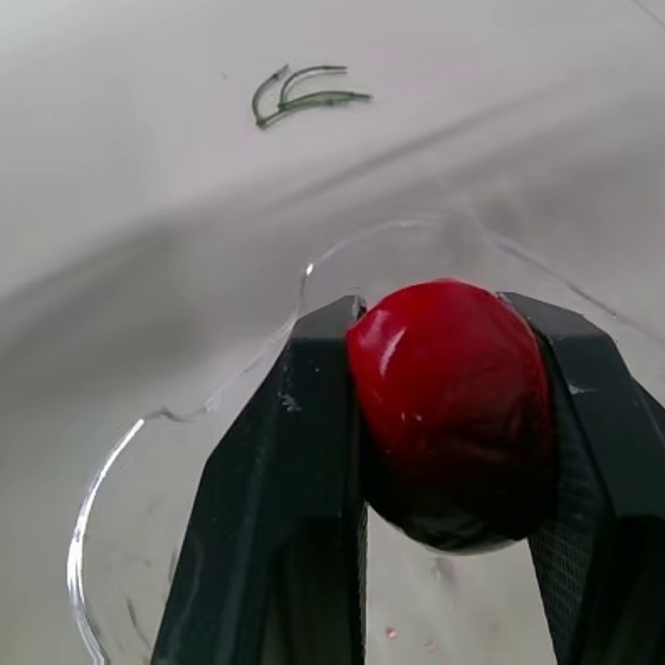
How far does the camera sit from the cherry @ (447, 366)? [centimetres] Approx. 7 centimetres.
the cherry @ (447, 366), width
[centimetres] Approx. 2 centimetres.
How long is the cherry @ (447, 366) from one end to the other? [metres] Approx. 0.03 metres.
